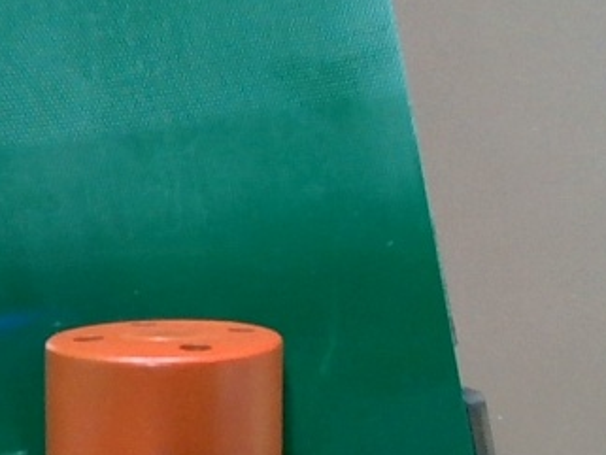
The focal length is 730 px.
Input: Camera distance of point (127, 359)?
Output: ~0.115 metres
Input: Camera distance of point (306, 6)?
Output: ~0.175 metres
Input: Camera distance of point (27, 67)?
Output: ~0.156 metres
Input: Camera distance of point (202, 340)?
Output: ~0.134 metres
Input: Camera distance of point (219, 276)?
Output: ~0.165 metres
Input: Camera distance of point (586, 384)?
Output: ~0.273 metres
